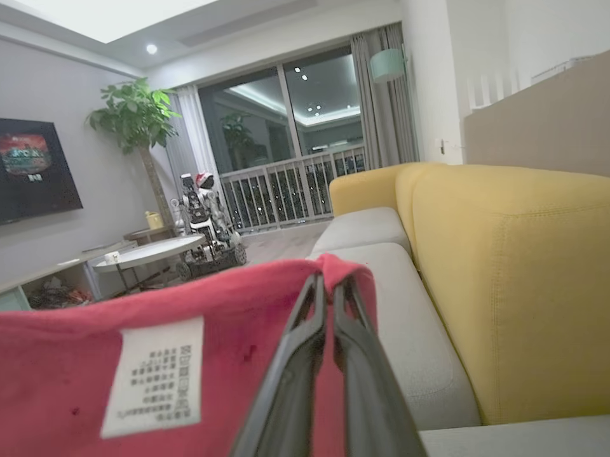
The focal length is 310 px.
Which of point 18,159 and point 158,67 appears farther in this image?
point 158,67

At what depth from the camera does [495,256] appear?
0.473 metres

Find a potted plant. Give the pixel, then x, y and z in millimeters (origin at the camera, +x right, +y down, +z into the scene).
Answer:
(135,118), at (-1784, -1163, 3366)

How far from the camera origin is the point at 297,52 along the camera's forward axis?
3459 mm

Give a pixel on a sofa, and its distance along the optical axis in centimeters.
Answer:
(541, 285), 43.5 centimeters

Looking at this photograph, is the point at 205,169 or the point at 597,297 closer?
the point at 597,297

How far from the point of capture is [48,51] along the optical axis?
283.4cm

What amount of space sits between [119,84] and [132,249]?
2057mm

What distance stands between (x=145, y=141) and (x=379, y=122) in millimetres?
2563

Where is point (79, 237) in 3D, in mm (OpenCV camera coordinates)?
(-1956, 80, 2806)

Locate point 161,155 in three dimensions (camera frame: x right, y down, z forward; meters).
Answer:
(-1.714, -0.872, 3.829)

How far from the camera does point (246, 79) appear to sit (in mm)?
3896

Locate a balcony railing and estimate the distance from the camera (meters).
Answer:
[293,190], 4.015 meters

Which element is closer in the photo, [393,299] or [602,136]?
[602,136]

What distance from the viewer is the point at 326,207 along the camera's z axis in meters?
3.972

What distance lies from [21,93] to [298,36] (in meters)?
2.557

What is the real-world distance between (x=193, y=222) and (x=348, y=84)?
2.326m

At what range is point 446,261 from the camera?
755 mm

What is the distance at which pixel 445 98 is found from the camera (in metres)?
1.786

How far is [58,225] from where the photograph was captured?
266.5cm
